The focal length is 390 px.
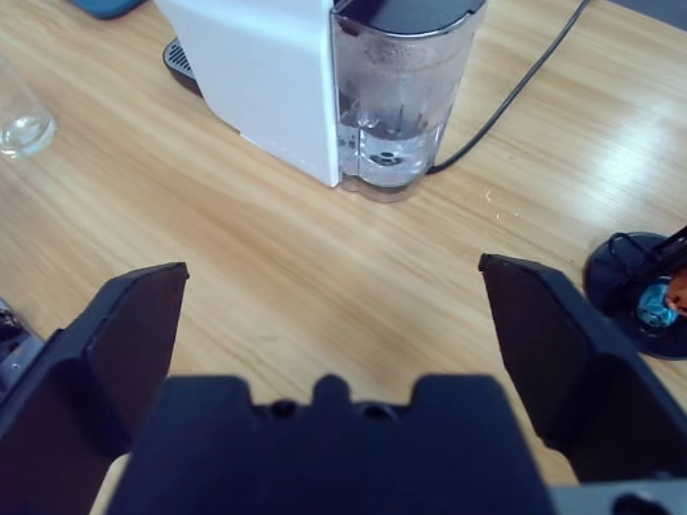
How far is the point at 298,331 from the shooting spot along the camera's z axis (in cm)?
32.2

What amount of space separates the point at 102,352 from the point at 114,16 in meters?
0.614

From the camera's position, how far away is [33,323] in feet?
1.086

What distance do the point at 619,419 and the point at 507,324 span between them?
38mm

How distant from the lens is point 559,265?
0.345m

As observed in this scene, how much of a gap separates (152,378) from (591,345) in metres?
0.096

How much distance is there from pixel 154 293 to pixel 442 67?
9.13 inches

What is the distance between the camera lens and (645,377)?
6.7 centimetres

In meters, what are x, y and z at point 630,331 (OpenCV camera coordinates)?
(0.224, 0.058, 0.308)

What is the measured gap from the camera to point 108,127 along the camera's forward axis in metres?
0.436

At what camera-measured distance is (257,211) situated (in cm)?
37.9

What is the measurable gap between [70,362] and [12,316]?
33.9 centimetres

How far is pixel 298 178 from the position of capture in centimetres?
39.6

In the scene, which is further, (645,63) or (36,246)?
(645,63)

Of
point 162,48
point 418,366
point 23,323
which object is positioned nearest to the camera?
point 418,366

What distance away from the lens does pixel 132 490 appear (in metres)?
0.043

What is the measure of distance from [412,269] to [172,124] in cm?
30.7

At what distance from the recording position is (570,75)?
17.61 inches

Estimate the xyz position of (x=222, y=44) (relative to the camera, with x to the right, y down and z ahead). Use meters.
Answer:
(-0.098, -0.171, 0.323)

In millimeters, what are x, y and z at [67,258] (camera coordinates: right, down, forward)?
(-260, 1, 360)

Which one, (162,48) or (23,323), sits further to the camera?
(162,48)

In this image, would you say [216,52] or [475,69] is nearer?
[216,52]

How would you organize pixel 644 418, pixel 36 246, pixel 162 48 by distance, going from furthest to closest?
pixel 162 48, pixel 36 246, pixel 644 418
